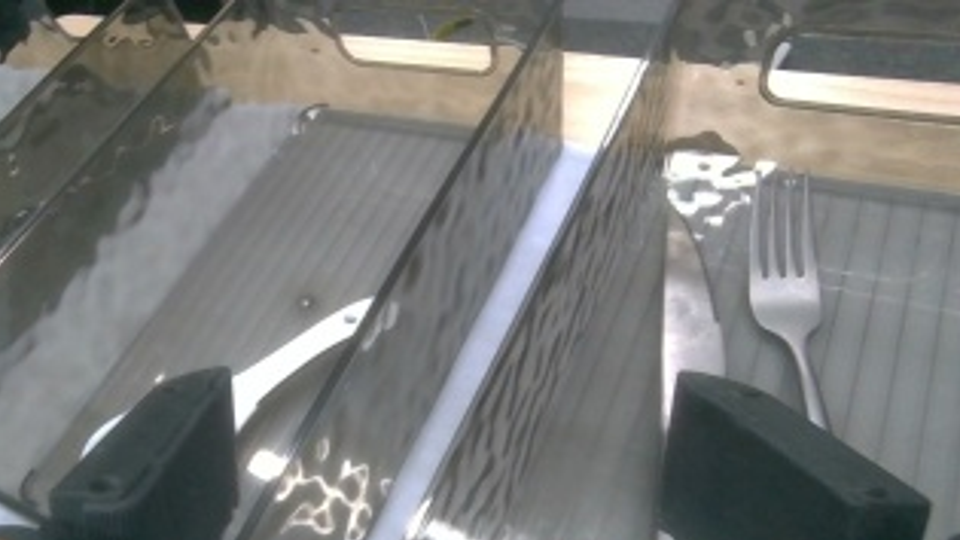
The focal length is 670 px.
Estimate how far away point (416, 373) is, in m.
0.228
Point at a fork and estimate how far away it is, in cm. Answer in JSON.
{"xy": [781, 279], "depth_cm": 25.1}
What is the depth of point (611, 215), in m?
0.234
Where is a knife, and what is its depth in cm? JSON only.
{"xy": [693, 327], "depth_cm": 23.6}
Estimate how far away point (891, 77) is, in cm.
23.6
